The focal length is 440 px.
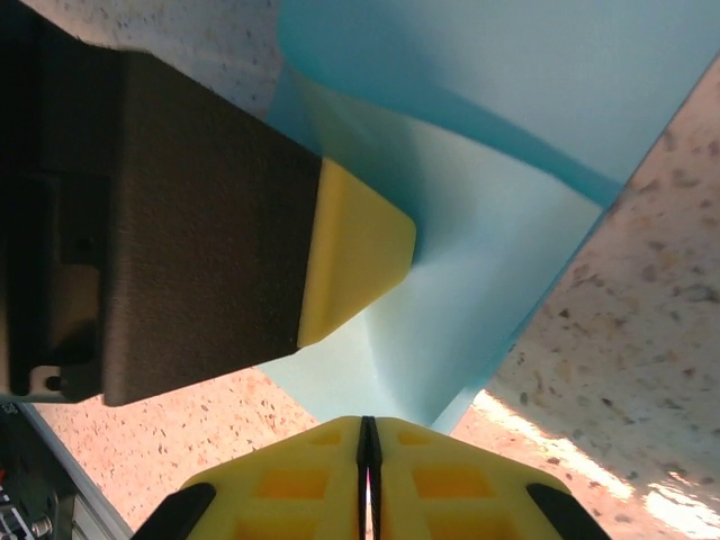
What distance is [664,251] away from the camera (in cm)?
8.3

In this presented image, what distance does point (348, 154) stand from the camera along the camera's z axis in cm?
12.0

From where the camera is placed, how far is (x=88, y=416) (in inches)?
9.51

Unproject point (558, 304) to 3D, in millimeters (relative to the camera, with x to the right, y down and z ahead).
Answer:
(43, 6, 96)

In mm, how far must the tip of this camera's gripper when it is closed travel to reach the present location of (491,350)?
36

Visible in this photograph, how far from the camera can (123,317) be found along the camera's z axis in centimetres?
7.0

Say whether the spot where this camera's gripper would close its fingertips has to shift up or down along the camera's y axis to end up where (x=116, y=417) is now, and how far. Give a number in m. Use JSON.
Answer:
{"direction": "down", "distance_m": 0.038}

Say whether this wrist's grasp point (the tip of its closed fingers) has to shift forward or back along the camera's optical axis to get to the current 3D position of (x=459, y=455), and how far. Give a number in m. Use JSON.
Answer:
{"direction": "back", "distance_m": 0.022}

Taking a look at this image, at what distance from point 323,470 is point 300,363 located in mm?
77

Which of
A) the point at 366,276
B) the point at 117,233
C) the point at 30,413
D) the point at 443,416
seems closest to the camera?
the point at 117,233

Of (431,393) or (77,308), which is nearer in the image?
(77,308)

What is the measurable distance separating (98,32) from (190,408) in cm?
16.0

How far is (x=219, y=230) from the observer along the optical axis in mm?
72

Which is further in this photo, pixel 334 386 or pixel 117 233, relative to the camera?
pixel 334 386

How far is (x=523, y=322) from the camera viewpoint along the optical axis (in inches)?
3.96

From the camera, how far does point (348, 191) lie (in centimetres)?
7.9

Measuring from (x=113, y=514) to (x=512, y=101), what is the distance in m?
0.285

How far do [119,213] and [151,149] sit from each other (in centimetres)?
1.1

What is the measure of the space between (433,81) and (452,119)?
0.034 feet

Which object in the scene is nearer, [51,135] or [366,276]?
[51,135]

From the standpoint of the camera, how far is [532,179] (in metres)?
0.095

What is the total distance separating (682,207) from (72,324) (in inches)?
4.46

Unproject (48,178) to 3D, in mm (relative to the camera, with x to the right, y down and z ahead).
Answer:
(-50, -15, 69)

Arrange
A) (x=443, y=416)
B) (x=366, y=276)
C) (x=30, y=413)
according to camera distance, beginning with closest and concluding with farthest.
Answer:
(x=366, y=276)
(x=443, y=416)
(x=30, y=413)

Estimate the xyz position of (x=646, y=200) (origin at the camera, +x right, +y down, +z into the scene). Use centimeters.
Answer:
(5.5, -1.4, 8.4)

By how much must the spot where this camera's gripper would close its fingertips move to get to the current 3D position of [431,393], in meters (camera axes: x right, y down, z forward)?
(0.017, -0.003, 0.024)

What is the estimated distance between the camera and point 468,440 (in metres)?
0.113
